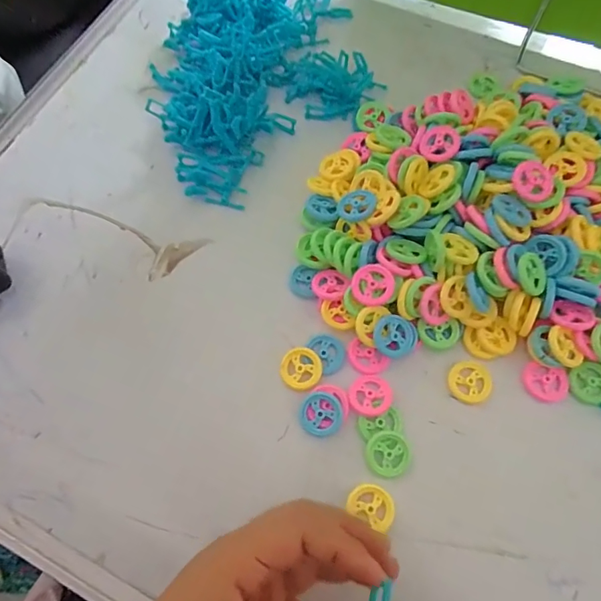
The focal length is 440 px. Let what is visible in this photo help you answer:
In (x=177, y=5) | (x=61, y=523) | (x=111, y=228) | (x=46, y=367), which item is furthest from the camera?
(x=177, y=5)

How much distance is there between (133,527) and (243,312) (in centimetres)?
18.8

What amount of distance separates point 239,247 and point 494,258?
0.204 m

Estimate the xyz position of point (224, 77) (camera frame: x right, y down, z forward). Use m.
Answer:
(-0.066, -0.193, 0.378)

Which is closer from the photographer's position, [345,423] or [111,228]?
[345,423]

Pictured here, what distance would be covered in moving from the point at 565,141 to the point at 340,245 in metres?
0.200

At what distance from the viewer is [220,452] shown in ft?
1.254

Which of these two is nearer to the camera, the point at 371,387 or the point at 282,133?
the point at 371,387

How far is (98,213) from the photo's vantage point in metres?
0.375

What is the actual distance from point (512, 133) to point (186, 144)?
26.5 cm

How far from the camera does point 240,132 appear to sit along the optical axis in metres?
0.366

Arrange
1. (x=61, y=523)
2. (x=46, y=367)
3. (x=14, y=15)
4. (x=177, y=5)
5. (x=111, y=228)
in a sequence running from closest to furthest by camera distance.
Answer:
(x=61, y=523), (x=46, y=367), (x=111, y=228), (x=177, y=5), (x=14, y=15)

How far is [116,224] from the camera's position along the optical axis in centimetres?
37.1

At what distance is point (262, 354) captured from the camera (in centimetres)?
40.4

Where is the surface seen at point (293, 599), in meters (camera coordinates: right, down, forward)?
(-0.004, 0.164, 0.239)

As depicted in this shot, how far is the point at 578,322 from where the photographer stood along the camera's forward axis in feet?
1.003

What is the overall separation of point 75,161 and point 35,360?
7.04 inches

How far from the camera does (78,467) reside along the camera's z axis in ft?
1.007

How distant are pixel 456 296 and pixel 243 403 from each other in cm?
20.8

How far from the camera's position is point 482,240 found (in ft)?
1.008

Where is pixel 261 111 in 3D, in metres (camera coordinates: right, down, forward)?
(-0.034, -0.162, 0.374)

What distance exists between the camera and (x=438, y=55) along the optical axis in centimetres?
43.3

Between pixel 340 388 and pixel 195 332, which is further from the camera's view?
pixel 195 332
